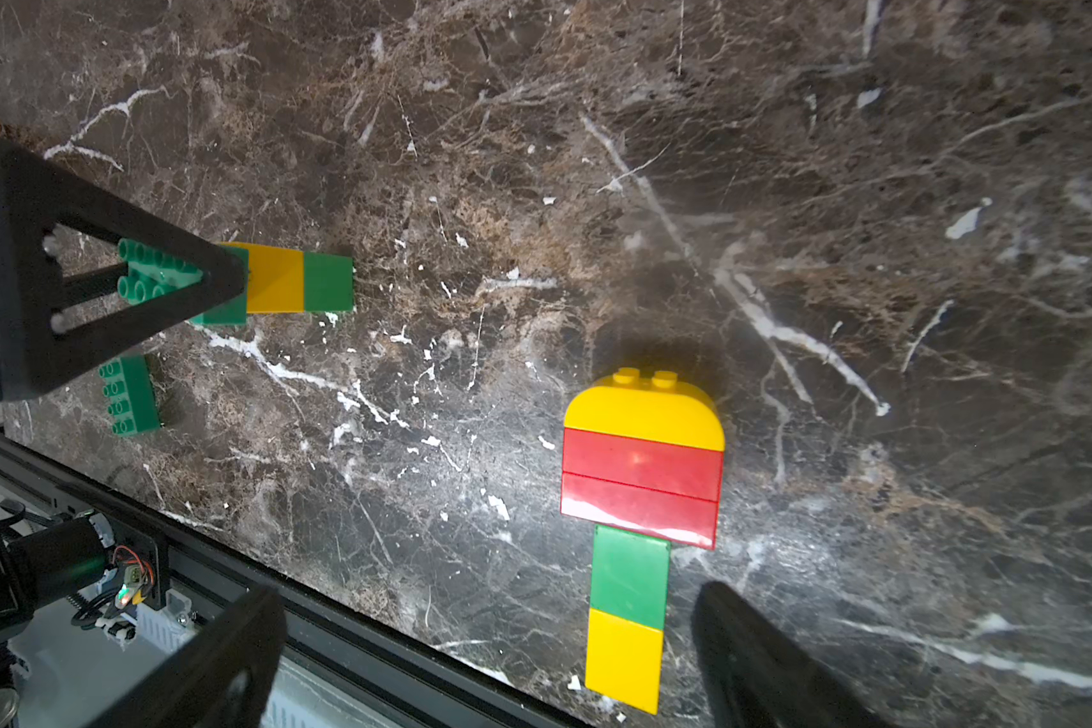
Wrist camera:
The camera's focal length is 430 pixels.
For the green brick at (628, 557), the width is 3.2 centimetres.
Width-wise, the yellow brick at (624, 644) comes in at 3.2 centimetres.
